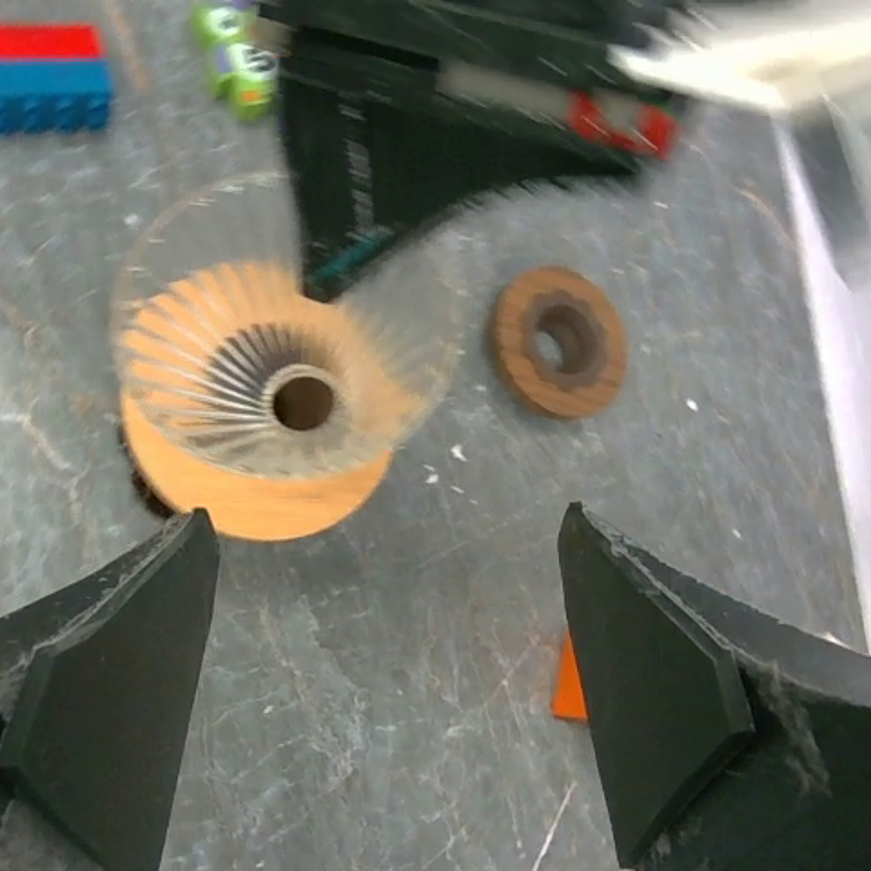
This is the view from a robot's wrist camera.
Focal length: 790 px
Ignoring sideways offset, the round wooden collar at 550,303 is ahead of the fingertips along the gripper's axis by two hundred ninety-nine millimetres.
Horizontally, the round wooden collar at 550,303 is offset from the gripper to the right.
